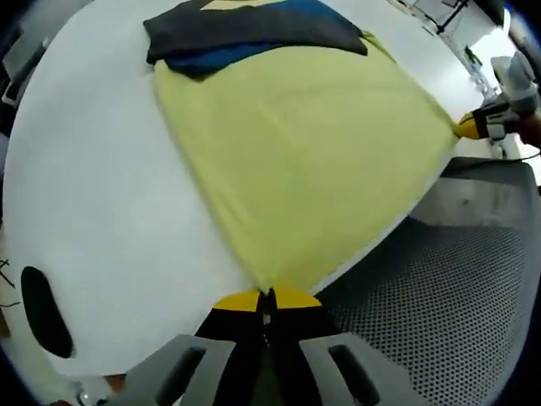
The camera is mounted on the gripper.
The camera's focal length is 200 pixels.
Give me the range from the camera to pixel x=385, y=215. That's 15.7 centimetres.
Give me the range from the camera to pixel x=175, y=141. That's 13.3 centimetres.
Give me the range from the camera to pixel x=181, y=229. That's 12.4 centimetres.
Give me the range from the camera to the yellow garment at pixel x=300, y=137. That's 15.0 centimetres.
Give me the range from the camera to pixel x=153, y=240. That's 11.8 centimetres.
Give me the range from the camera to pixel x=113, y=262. That's 10.8 centimetres.
